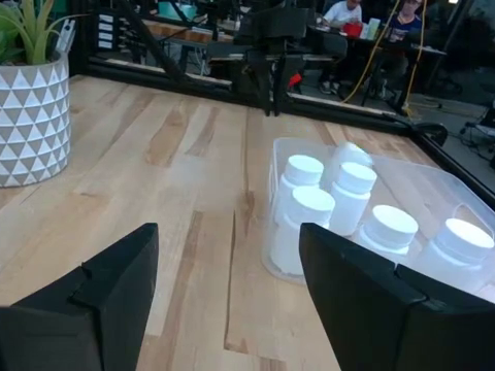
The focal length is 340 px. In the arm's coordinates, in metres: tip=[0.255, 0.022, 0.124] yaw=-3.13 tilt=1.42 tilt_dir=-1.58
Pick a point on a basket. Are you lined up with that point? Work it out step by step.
Basket: pixel (482, 253)
Spot straight below the gripper: below the picture
Error right in the picture ≈ 0.212 m
Error up in the picture ≈ 0.109 m
Picture right, in the arm's axes = (cos(yaw), sin(yaw)) = (cos(-3.13), sin(-3.13)) = (-1.000, -0.012)
Picture up, in the arm's axes = (-sin(yaw), cos(yaw)) = (0.012, -1.000)
Move = error right · picture right + error up · picture up = 0.212 · (-1.000, -0.012) + 0.109 · (0.012, -1.000) = (-0.211, -0.112) m
New position = tip + move = (0.255, 0.022) + (-0.211, -0.112) = (0.044, -0.090) m
Distance to move = √((-0.211)² + (-0.112)²) = 0.239 m
Lined up (within 0.02 m)? 0.239 ≥ 0.02, so no
